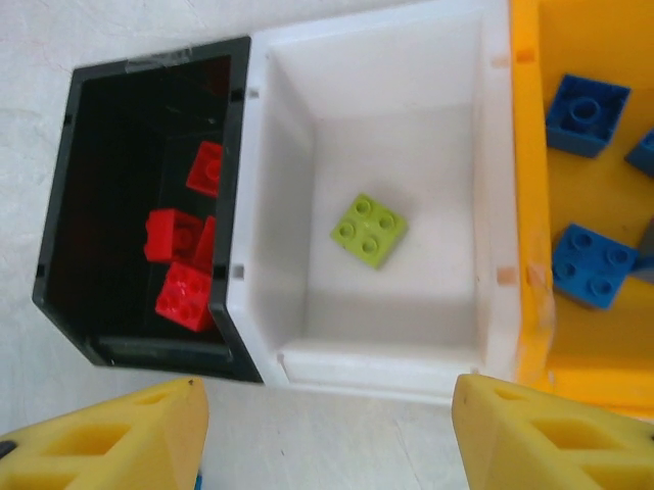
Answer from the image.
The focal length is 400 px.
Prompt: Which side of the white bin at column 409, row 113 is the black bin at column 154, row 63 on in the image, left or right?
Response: left

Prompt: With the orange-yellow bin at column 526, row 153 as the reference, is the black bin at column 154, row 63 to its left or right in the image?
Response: left

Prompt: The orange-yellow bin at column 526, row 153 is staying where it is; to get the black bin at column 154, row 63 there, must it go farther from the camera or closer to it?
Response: closer

